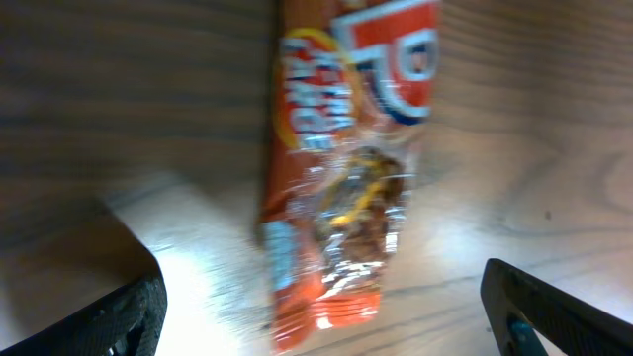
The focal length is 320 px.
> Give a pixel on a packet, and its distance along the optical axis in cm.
<341, 178>, 10 centimeters
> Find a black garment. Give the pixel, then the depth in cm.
I can't answer that: there isn't a black garment in the photo.
